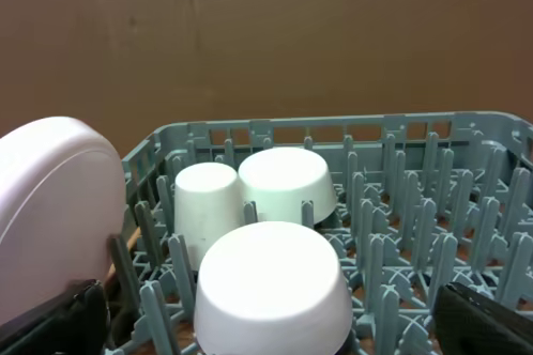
* **claw tip to the white bowl @ (285, 174) distance:** 10.5 inches
* **the small white cup @ (208, 200) distance (gripper tips):** 8.3 inches
